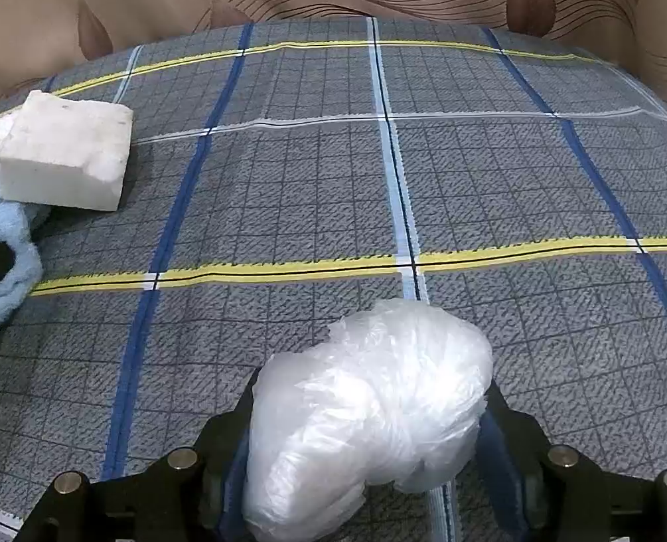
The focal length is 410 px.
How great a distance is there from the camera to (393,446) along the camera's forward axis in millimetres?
84

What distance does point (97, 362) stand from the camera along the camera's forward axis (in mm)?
135

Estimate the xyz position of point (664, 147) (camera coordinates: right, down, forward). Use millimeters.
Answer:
(200, -78, 180)

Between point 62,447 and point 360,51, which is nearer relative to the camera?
point 62,447

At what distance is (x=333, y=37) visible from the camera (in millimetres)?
290

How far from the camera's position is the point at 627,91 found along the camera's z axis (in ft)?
0.743

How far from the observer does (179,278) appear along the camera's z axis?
15.7 centimetres

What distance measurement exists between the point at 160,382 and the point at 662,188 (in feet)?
0.817

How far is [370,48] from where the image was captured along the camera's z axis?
0.914 feet

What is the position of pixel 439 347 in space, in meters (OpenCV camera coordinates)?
(0.026, 0.019, 0.096)

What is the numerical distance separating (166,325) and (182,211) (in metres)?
0.064

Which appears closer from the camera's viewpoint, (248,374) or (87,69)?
(248,374)

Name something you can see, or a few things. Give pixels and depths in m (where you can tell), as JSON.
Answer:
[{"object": "grey plaid cover", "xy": [505, 167], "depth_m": 0.182}, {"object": "foam block", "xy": [64, 157], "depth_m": 0.161}, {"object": "crumpled clear plastic bag", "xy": [372, 422]}]

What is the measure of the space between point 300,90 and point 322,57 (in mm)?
51

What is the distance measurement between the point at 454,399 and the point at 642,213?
147 millimetres

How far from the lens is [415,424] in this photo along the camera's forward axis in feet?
0.283

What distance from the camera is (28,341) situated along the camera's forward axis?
5.62 inches

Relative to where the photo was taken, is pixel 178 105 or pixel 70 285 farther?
pixel 178 105
